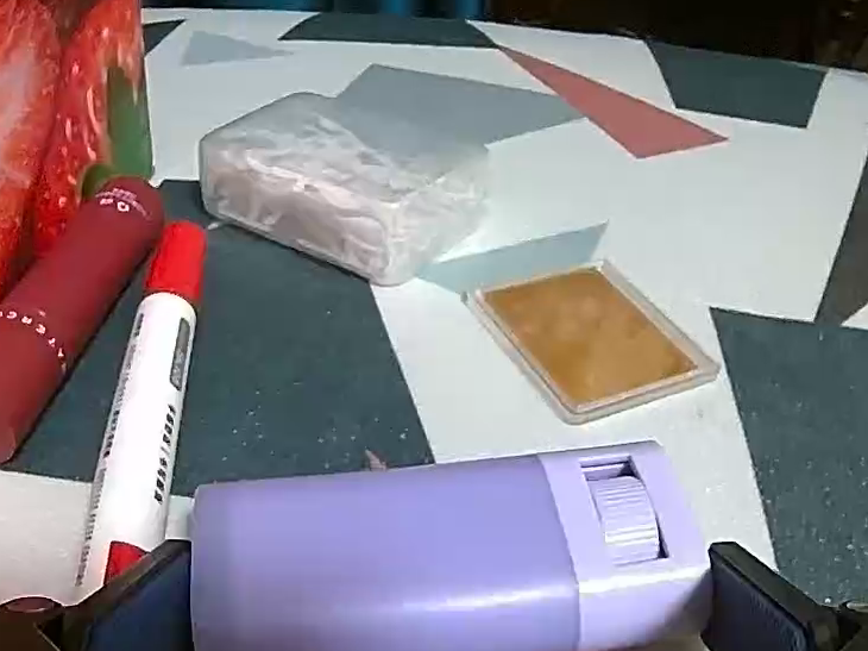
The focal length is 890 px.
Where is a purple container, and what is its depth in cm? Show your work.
Location: (400, 578)
Edge pixels: (190, 593), (705, 542)
Span in pixels = √((705 − 190)² + (593 − 542)²) = 518 px
True span ≈ 7.7 cm
Distance = focal length × true span ÷ span in pixels = 890 × 7.7 ÷ 518 = 13.2 cm
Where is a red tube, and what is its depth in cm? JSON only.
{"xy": [55, 323], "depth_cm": 20.2}
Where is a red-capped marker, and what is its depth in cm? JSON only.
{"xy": [156, 376], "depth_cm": 19.3}
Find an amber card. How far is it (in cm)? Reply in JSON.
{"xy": [596, 346], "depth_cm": 23.6}
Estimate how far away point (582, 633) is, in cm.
12.7
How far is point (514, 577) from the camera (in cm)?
12.7
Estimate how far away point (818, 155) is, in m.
0.358
